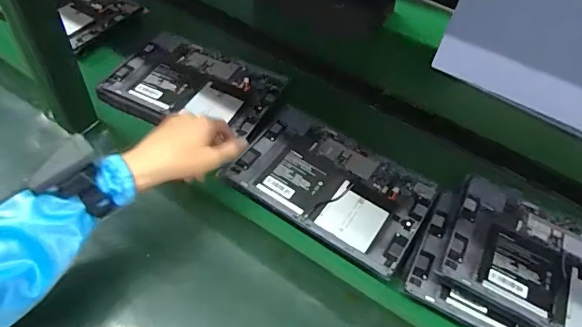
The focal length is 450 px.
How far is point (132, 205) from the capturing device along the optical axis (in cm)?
58.2

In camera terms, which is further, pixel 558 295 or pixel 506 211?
pixel 506 211

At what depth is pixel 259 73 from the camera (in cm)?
73.5

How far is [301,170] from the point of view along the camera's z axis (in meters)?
0.622

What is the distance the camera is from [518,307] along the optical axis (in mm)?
483

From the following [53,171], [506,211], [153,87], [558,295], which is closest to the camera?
[53,171]

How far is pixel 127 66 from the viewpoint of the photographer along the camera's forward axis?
0.743 m

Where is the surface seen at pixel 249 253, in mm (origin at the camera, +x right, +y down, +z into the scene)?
(-52, 113, 561)

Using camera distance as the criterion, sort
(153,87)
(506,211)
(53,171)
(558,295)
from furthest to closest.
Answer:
1. (153,87)
2. (506,211)
3. (558,295)
4. (53,171)

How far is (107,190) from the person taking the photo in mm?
456

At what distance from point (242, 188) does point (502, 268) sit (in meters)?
0.333

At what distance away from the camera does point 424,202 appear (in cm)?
60.2

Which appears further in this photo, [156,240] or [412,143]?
[412,143]

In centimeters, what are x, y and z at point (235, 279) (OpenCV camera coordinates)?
(-6.8, 14.2, 54.4)

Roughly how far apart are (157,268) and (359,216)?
264 millimetres

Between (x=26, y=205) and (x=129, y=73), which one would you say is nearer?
(x=26, y=205)

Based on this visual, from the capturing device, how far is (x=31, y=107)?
0.697m

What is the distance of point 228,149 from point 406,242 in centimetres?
25.0

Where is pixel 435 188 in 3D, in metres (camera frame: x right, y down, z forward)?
(0.199, 0.034, 0.615)

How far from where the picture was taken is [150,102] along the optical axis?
69.4cm

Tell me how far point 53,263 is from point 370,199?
379 mm

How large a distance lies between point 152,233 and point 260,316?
17.5 centimetres

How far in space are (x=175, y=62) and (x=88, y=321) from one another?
1.392ft
